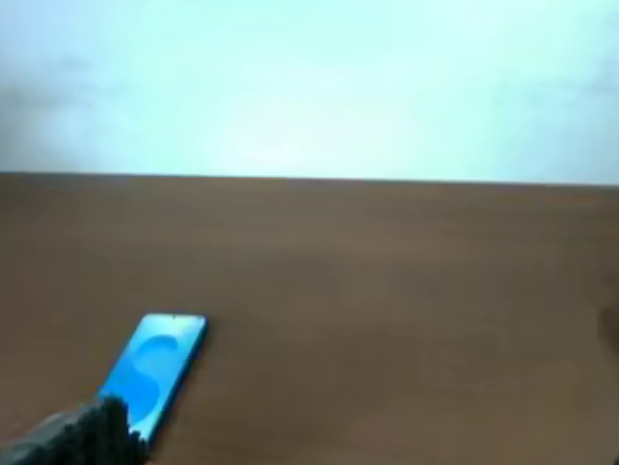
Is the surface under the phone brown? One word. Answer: Yes
Tell me whether the point at 614,299 is closer to the camera than the point at 95,433. Reply YES or NO. Answer: NO
Depth to the point at 367,205, please. Report lengths in mm. Number only. Answer: 654
How far into the scene is the pale wall seen at 356,56, counting from the camera (mm)? Number only. Answer: 603
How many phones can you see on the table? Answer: There is one phone on the table.
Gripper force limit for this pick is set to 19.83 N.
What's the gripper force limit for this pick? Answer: The gripper force limit is 19.83 N.
Depth estimate for the point at 603,44, please. Report lengths in mm. Number only. Answer: 517
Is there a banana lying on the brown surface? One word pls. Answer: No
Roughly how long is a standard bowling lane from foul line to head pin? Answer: It's about 18.3 m (60 ft) from the foul line to the head pin.
